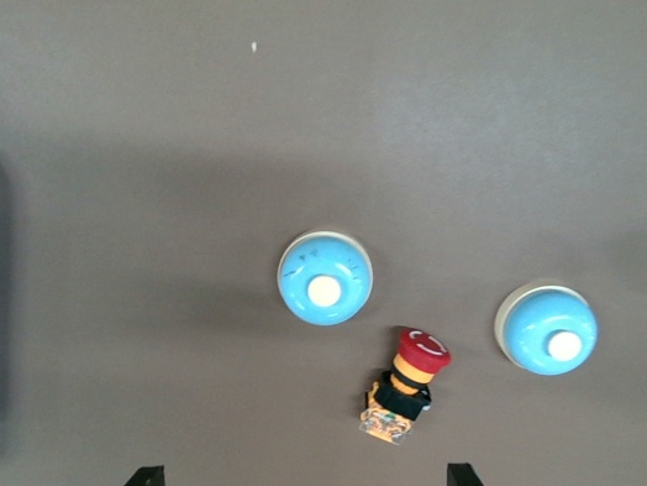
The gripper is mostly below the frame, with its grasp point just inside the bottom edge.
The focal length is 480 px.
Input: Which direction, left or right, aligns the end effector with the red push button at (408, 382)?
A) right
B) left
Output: A
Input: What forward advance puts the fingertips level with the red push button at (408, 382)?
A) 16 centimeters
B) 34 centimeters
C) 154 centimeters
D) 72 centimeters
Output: A
